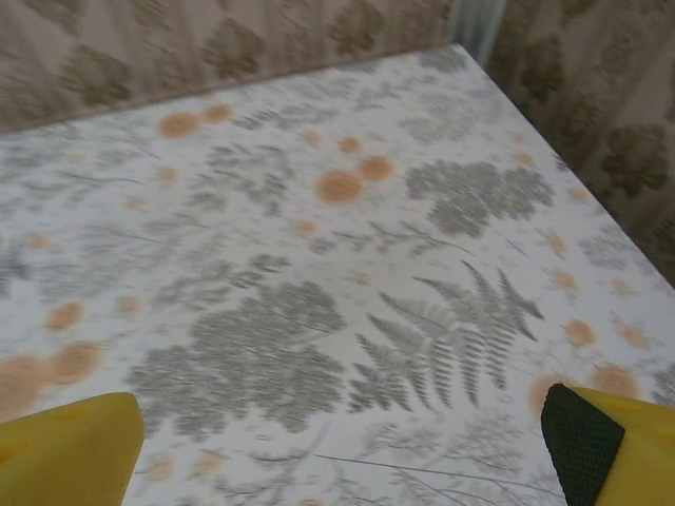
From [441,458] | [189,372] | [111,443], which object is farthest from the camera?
[189,372]

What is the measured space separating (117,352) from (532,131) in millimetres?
414

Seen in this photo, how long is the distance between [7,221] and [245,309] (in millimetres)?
226

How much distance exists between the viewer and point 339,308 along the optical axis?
11.96 inches

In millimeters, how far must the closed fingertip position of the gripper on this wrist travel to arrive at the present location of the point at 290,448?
183

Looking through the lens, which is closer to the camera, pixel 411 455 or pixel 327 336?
pixel 411 455

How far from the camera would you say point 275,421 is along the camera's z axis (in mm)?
261

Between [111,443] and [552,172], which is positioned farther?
[552,172]

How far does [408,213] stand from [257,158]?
0.492 feet

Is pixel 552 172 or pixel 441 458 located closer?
pixel 441 458

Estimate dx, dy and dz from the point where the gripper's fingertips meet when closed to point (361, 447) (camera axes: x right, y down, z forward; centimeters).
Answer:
(1.2, 8.4, 15.9)

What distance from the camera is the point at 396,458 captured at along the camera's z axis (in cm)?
24.9

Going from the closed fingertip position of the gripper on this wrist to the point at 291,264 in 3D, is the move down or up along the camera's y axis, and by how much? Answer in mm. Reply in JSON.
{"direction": "up", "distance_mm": 27}

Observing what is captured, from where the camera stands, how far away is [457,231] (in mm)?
342

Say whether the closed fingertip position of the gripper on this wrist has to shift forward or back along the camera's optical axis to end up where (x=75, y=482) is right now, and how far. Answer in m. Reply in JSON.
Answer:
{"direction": "back", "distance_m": 0.023}

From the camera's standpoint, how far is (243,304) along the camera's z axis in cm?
30.6

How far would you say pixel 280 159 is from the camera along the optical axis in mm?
385

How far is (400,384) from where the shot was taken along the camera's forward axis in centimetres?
27.4

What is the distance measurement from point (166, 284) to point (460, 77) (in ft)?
1.225

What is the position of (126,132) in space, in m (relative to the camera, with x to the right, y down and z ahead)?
(-0.212, -0.119, 0.404)

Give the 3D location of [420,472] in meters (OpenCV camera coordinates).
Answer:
(0.048, 0.132, 0.245)

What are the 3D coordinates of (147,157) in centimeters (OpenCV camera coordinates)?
(-18.2, -9.0, 38.5)

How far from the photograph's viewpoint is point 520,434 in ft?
0.843

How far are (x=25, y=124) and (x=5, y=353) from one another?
0.867ft

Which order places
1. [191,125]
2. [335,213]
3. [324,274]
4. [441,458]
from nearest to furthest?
[441,458], [324,274], [335,213], [191,125]

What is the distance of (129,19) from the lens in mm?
383

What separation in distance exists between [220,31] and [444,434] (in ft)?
1.384
